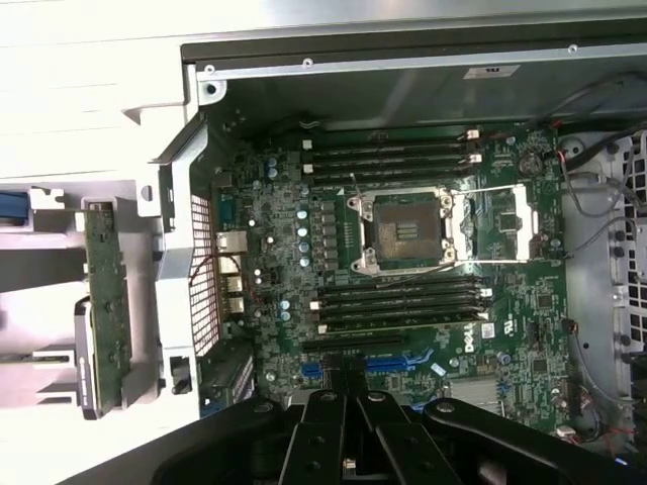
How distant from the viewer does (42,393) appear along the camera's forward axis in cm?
34.2

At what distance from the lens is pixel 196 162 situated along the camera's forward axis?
224mm

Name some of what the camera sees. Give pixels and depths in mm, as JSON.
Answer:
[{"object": "case wall", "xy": [178, 253], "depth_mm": 213}, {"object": "motherboard", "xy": [293, 264], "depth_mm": 350}, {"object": "gpu", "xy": [105, 293], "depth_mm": 305}, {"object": "CPU socket", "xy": [404, 231], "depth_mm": 350}]

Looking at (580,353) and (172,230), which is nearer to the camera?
(172,230)

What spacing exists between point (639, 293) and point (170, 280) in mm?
394

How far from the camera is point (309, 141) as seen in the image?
1.085ft

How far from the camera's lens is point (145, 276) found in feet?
1.20

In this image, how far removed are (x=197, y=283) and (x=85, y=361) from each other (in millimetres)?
108

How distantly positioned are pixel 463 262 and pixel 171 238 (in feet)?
0.80

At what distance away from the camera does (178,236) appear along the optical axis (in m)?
0.21

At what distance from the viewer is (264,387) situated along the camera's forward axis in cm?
35.4

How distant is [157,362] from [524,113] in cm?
39.4

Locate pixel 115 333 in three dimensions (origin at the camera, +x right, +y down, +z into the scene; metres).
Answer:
(-0.168, 0.070, 0.321)

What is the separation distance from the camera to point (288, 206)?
349 mm

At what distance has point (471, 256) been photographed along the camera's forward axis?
13.76 inches

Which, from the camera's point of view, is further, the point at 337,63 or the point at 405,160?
the point at 405,160

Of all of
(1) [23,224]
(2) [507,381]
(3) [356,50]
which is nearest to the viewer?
(3) [356,50]

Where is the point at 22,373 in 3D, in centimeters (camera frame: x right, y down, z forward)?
(-27.5, 11.6, 36.1)
